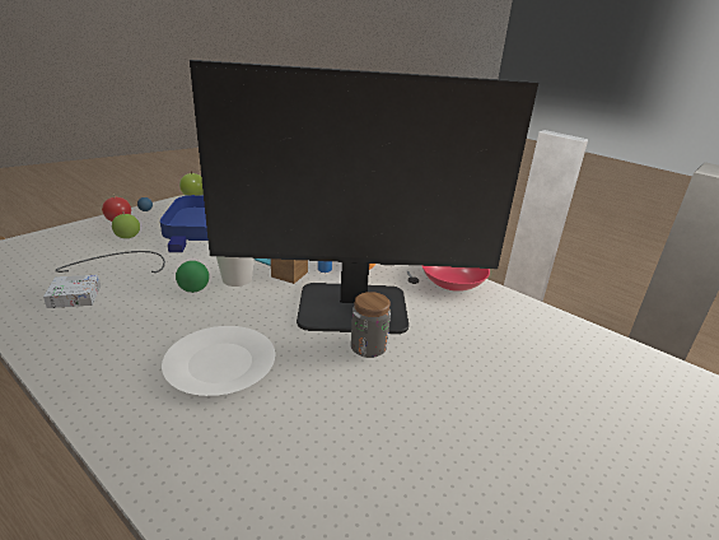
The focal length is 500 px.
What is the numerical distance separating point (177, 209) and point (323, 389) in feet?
2.712

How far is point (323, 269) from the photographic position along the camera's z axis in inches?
45.10

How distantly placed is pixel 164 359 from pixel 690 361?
2072mm

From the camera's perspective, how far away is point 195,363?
2.770 feet

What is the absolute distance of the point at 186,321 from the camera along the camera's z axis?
95.5cm

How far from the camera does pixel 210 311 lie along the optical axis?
99.0 cm

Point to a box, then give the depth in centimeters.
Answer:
(71, 291), 97.5 centimeters

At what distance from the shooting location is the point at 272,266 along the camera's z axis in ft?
3.624

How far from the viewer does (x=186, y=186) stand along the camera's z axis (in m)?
1.466

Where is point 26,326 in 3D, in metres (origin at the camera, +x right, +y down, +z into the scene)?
(-0.609, 0.103, 0.915)

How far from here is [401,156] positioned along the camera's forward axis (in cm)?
86.8

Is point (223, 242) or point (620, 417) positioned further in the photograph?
point (223, 242)

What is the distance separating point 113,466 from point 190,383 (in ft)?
0.534

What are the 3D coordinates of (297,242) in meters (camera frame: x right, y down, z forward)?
(-0.118, -0.052, 0.947)

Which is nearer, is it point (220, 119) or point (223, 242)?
point (220, 119)

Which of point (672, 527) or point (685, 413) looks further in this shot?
point (685, 413)

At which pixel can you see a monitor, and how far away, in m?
(356, 172), 0.882 m

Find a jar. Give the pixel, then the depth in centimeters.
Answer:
(370, 325), 84.7 centimeters

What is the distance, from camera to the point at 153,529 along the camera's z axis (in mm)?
588

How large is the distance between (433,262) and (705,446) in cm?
52.6

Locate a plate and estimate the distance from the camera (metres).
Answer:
[218, 361], 0.853 metres
